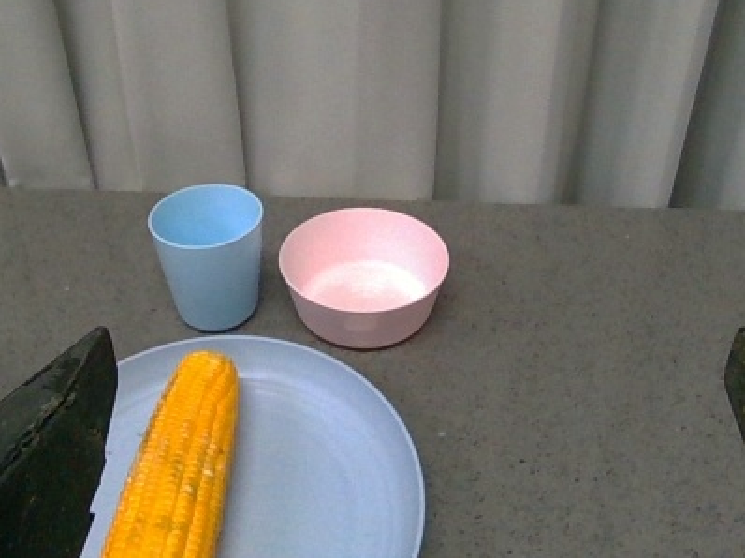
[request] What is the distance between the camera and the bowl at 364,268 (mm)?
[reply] 580 millimeters or so.
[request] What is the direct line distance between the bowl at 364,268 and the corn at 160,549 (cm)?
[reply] Roughly 28.5 centimeters in a straight line.
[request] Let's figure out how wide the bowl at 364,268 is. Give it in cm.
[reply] It measures about 11.4 centimeters.
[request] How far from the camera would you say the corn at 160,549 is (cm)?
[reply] Estimated at 33.0 centimeters.
